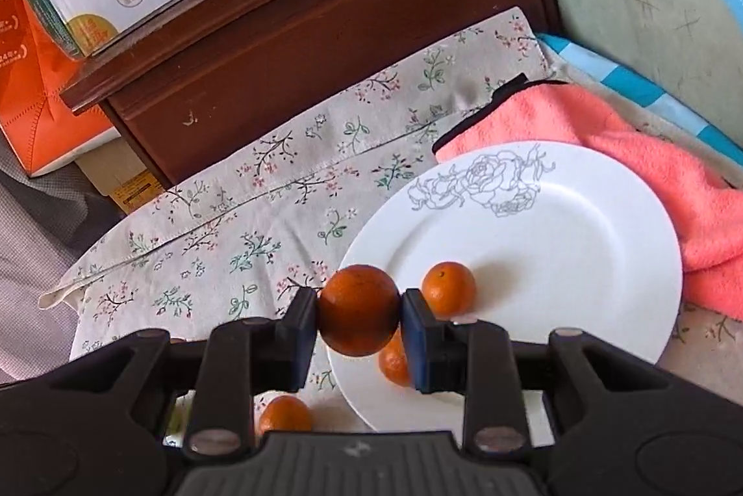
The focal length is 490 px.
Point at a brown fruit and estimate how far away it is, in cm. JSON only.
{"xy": [357, 310], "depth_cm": 13.0}
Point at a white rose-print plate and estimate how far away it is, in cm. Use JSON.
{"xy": [563, 236], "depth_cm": 25.8}
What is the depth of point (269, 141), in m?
0.43
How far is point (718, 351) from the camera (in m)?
0.18
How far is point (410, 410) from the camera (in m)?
0.22
